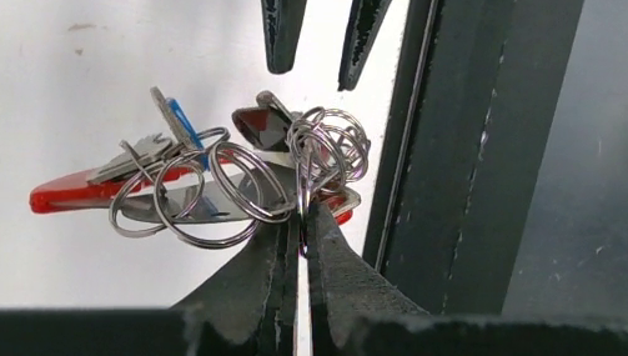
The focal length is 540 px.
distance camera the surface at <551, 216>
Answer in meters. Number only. 0.504
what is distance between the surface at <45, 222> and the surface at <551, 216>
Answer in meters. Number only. 0.427
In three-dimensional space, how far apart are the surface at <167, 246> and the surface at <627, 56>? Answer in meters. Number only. 0.431
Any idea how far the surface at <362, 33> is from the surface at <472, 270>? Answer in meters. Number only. 0.398
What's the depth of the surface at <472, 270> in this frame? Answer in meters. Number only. 0.494
